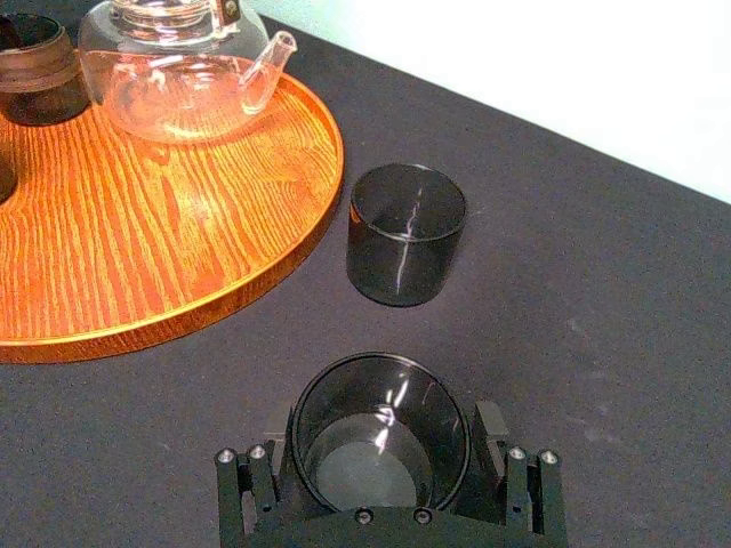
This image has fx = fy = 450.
Q: camera to the spot at pixel (607,48) distance pls
Round it. Spell it out.
A: Fourteen inches
Q: Can you tell how far the spot at pixel (641,481) is from the camera? Round it. Spell it out.
A: Eight inches
Q: In this photo, does the spot at pixel (33,172) lie less than 30 inches from the point the shot was taken from?
A: Yes
Q: Is the distance from the camera to the spot at pixel (473,233) greater than the distance to the spot at pixel (403,148)?
A: No
Q: From the camera, how far is the spot at pixel (543,296)? Round it. Spell it out.
A: Eleven inches
Q: How far off is the spot at pixel (420,291) from whoever took this picture? Round it. Spell it out.
A: Ten inches
